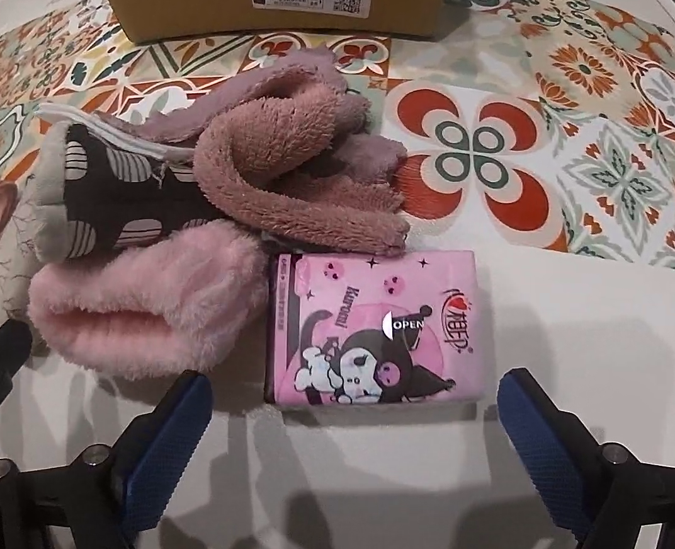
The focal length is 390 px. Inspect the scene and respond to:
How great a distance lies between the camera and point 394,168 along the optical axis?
0.162 metres

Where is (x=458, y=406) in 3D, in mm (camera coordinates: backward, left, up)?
(-134, -44, -49)

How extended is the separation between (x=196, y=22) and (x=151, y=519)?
0.273 meters

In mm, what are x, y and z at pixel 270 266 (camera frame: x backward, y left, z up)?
(-131, 23, 3)

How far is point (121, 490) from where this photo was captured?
6.1 cm

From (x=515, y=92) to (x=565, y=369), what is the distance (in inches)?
6.07

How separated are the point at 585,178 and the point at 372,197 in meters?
0.117

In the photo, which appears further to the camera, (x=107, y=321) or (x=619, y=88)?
(x=619, y=88)

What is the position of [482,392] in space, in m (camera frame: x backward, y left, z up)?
(-0.114, -0.046, -0.038)

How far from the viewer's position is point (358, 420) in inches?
5.31

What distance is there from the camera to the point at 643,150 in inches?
6.79

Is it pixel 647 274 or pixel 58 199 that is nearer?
pixel 58 199

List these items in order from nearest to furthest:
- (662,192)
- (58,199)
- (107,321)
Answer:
(58,199)
(107,321)
(662,192)

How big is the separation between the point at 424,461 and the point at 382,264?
0.241 ft

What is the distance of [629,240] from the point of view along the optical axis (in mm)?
153

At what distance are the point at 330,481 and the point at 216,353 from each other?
0.065m

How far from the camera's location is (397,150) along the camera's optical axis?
0.166 metres

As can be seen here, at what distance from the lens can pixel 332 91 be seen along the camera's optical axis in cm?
12.7

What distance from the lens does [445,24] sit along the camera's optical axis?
217 mm

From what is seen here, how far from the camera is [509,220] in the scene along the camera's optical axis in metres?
0.160

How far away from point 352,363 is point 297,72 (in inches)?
4.06

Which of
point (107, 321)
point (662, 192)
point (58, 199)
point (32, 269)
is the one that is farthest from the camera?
point (662, 192)

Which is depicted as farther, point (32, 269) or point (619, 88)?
point (619, 88)
